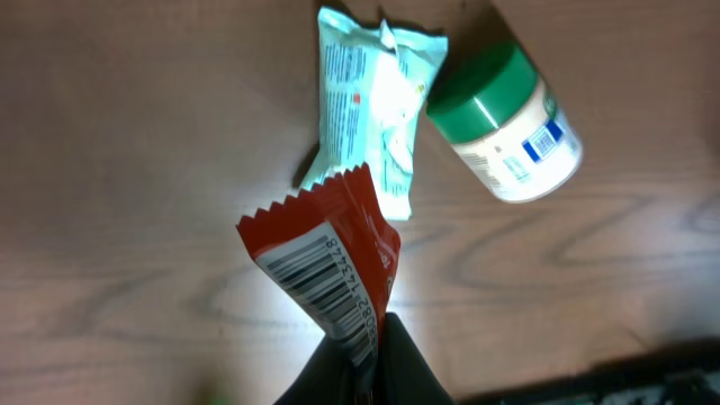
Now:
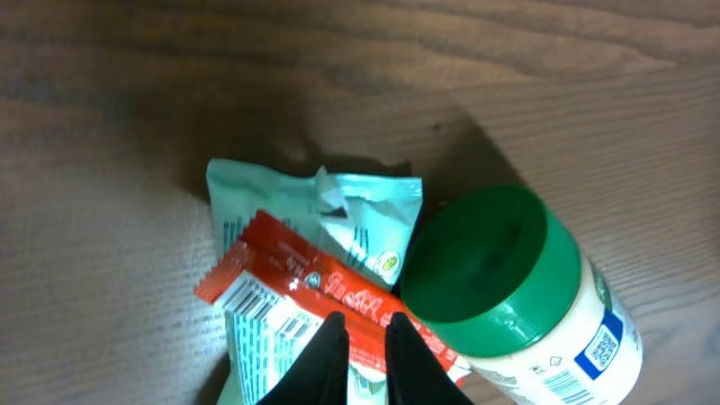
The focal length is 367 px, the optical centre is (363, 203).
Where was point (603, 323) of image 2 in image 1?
[545, 126]
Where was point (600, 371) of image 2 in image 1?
[541, 159]
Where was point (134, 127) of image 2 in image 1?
out of view
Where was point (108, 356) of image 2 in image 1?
[255, 128]
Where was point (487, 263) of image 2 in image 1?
[476, 83]
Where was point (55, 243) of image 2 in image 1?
[234, 56]
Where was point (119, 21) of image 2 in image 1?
out of view
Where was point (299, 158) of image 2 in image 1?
[369, 18]
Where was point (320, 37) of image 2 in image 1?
out of view
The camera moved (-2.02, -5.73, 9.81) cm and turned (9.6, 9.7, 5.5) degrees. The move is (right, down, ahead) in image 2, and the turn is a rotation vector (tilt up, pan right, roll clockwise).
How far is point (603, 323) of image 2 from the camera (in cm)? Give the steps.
Match in image 1: (545, 126)
Lens distortion: small
Without the rotation = (545, 126) rotated by (-9.6, -9.7, -5.5) degrees = (465, 179)
Parallax in y = 179 − 323 = -144 px
Pixels from centre = 179 − 203 = -24 px
Depth = (focal length × move down − pixels from centre × move ahead) / parallax = (367 × (-5.73) − (-24) × 9.81) / (-144) = (-2102.91 − (-235.44)) / (-144) = -1867.47 / (-144) = 13.0 cm
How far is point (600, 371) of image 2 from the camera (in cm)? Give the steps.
Match in image 1: (541, 159)
Lens distortion: small
Without the rotation = (541, 159) rotated by (-9.6, -9.7, -5.5) degrees = (466, 209)
Parallax in y = 209 − 371 = -162 px
Pixels from centre = 209 − 203 = 6 px
Depth = (focal length × move down − pixels from centre × move ahead) / parallax = (367 × (-5.73) − 6 × 9.81) / (-162) = (-2102.91 − 58.86) / (-162) = -2161.77 / (-162) = 13.3 cm
